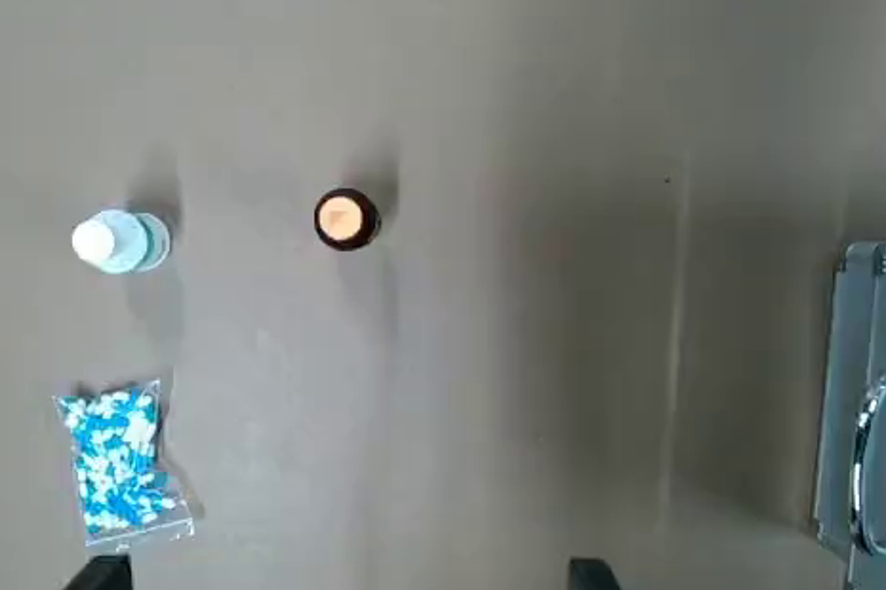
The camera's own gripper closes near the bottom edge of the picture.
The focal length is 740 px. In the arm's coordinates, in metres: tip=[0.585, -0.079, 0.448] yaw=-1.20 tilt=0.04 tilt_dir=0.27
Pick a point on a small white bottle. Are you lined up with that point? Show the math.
Small white bottle: at (120, 242)
Spot straight below the gripper: (391, 343)
Error right in the picture ≈ -0.188 m
Error up in the picture ≈ 0.080 m
Picture right, in the arm's axes = (cos(yaw), sin(yaw)) = (cos(-1.20), sin(-1.20)) = (0.362, -0.932)
Picture up, in the arm's axes = (-sin(yaw), cos(yaw)) = (0.932, 0.362)
Move = error right * picture right + error up * picture up = -0.188 * (0.362, -0.932) + 0.080 * (0.932, 0.362) = (0.007, 0.204) m
Target = tip + move = (0.585, -0.079) + (0.007, 0.204) = (0.592, 0.125) m
Distance to move = sqrt(0.007^2 + 0.204^2) = 0.204 m
Lined up (within 0.02 m)? 0.204 >= 0.02, so no
